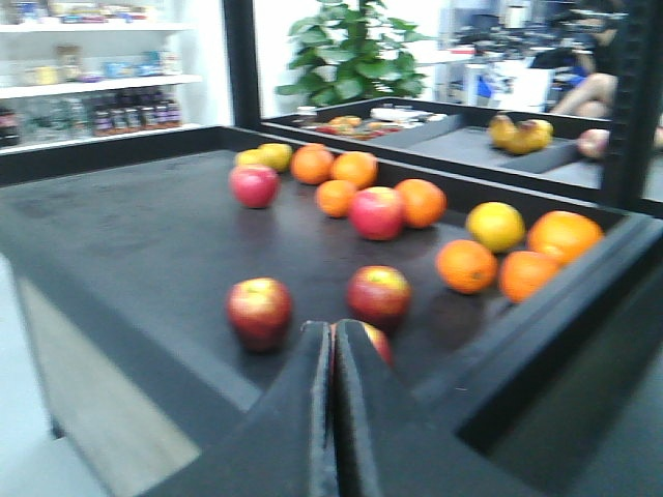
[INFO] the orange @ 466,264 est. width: 7.8 centimetres
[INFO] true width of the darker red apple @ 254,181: 9.7 centimetres
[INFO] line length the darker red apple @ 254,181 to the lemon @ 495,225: 47.0 centimetres
